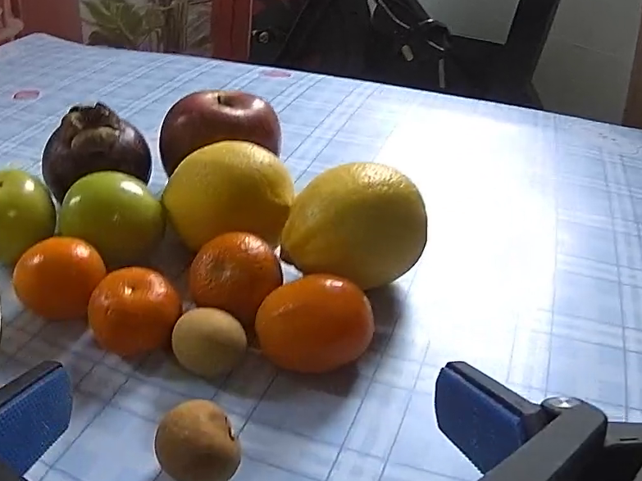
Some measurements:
Q1. Would you say the small brown fruit at [208, 342] is wider than 6 centimeters? True or false?
A1. False

Q2. distance camera the dark mangosteen at [95, 152]
Measure in cm.
A2. About 29.8 centimeters

Q3. Given the red apple at [219, 123] and the small brown fruit at [208, 342], return the one farther from the camera.
A3. The red apple

